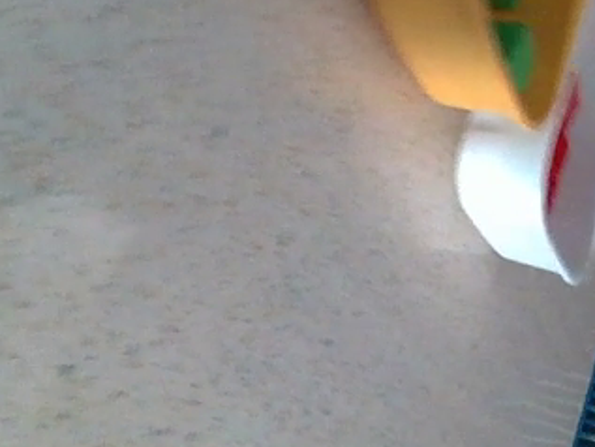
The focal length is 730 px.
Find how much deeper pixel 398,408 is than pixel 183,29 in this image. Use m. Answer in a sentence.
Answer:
How much farther pixel 398,408 is than pixel 183,29 from the camera: 0.179 m.
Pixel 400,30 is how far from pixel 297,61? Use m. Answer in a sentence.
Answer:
The vector from pixel 297,61 to pixel 400,30 has a length of 0.062 m.
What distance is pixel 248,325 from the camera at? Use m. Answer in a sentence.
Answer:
In camera coordinates, pixel 248,325 has a depth of 0.326 m.
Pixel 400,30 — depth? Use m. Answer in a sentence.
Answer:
The depth of pixel 400,30 is 0.356 m.
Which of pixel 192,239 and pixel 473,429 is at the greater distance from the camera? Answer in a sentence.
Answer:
Between pixel 192,239 and pixel 473,429, the more distant from the lens is pixel 473,429.
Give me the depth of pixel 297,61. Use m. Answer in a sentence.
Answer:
Pixel 297,61 sits 0.328 m from the camera.
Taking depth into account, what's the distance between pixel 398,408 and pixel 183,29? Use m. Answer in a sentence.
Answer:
distance from pixel 398,408 to pixel 183,29 is roughly 0.279 m
